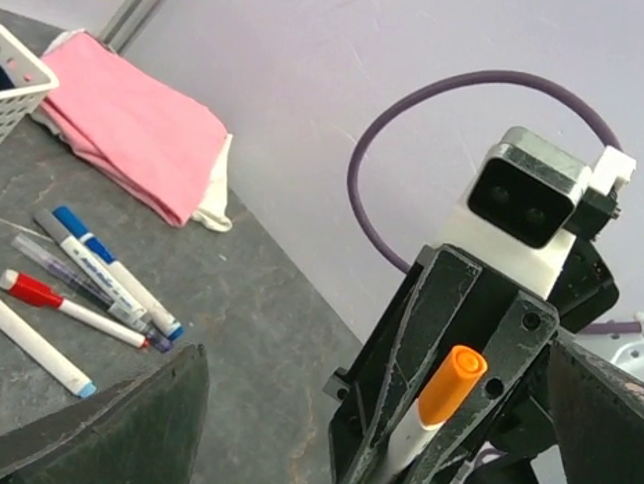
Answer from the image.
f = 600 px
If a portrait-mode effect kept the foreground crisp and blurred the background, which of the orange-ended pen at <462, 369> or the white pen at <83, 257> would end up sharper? the orange-ended pen
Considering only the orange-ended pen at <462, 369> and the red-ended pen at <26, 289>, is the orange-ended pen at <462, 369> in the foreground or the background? the foreground
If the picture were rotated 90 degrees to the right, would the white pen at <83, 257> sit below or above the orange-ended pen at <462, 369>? above
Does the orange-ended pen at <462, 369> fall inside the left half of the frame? no
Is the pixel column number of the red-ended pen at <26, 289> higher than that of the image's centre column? no
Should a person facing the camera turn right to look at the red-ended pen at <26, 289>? yes
